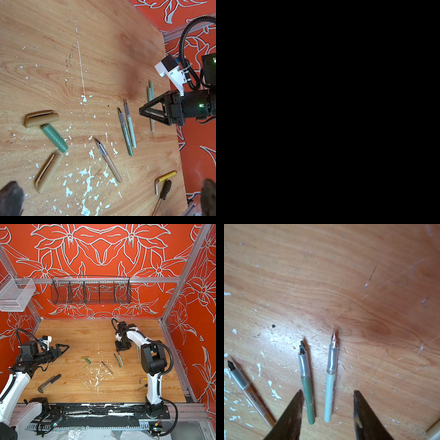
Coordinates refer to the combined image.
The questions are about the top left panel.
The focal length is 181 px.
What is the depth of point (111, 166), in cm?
40.5
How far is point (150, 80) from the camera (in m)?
0.667
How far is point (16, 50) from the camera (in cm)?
29.1
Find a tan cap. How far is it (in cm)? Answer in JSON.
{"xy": [41, 119], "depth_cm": 29.0}
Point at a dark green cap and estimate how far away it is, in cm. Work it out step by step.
Location: (55, 137)
Endpoints: (44, 125), (67, 150)
Size in pixels = sqrt((67 - 44)**2 + (150 - 125)**2) = 34 px
Actual size ~ 6.0 cm
Distance = focal length * actual size / size in pixels = 181 * 6.0 / 34 = 31.9 cm
